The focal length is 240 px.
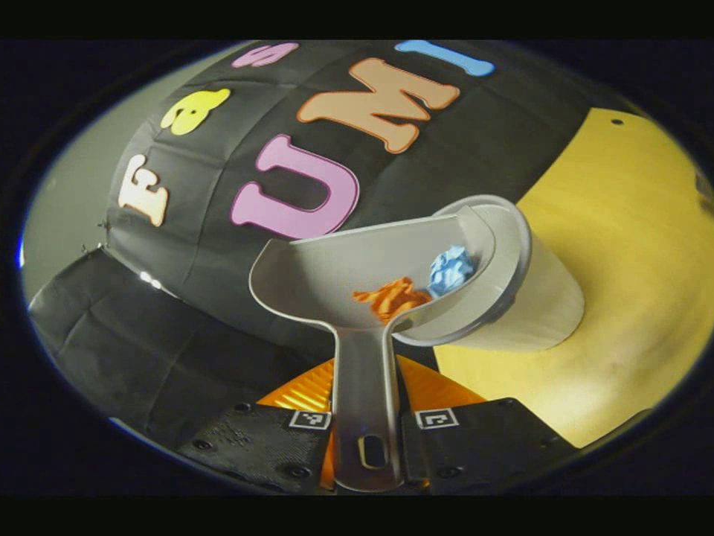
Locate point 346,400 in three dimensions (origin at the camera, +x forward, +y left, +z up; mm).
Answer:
(84, 5, -62)

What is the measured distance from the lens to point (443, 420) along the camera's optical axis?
6.1cm

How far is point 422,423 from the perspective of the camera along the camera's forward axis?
0.201 ft

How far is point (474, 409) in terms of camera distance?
0.063 meters

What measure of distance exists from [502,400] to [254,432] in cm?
8.9

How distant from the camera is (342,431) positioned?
0.239 ft

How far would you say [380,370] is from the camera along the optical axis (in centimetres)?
9.6

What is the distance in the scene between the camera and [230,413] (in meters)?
0.063

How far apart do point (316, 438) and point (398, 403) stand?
42mm

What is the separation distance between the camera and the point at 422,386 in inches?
3.62

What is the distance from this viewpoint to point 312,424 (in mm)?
63

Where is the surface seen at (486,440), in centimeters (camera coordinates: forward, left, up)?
(4.5, -3.8, -5.9)

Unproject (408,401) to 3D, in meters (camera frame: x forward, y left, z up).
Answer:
(0.083, -0.021, -0.063)

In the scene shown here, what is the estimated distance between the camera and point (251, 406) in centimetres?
6.9

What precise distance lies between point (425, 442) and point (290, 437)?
0.042 m
